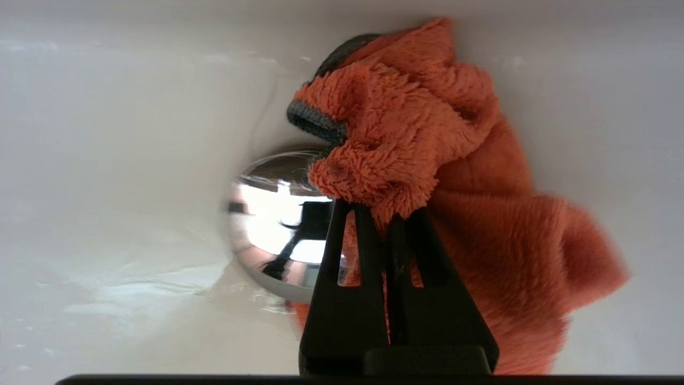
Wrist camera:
Guess how far the spot at (626, 113) is from the lens.
A. 7.0cm B. 2.1cm C. 3.8cm D. 12.7cm
D.
Is the spot at (220, 225) nearer than 9cm to the camera or not?
A. No B. Yes
A.
Give the depth of the spot at (169, 166) relative to the camera.
A. 10.7cm B. 17.0cm
B.
How far is the spot at (259, 325) from me, looking through this camera?
A. 18.7cm B. 27.0cm
A.
